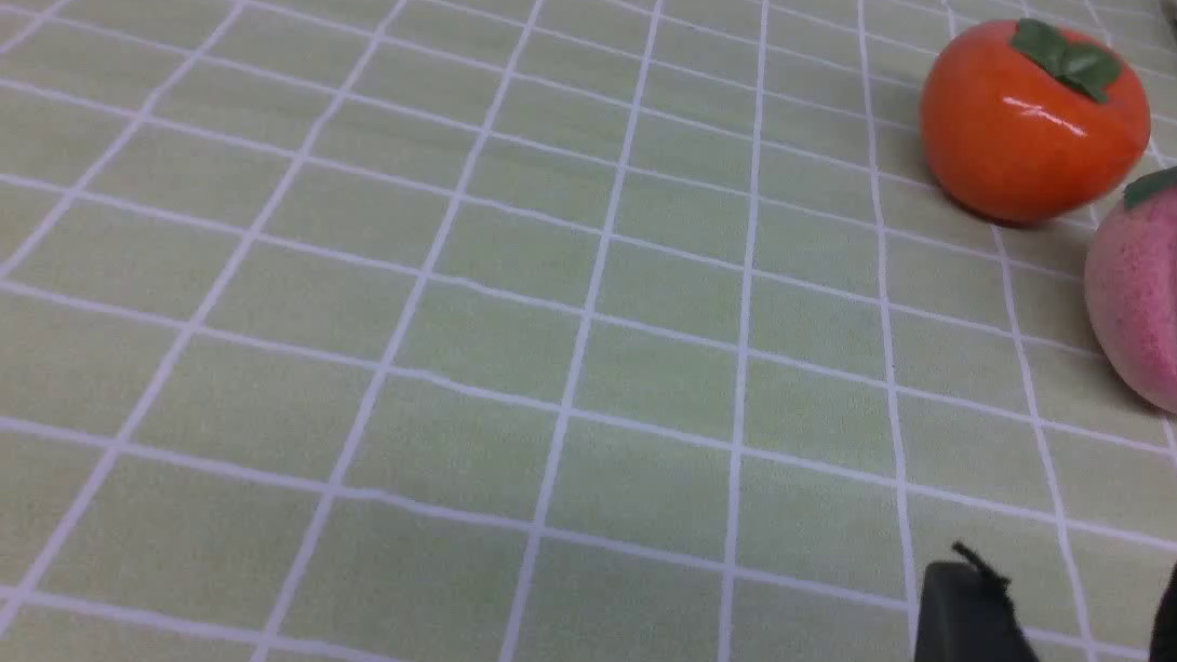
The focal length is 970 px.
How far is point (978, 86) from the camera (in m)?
0.343
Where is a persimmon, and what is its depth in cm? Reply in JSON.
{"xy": [1034, 100], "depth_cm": 33.7}
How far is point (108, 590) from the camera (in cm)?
19.7
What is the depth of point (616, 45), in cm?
39.7
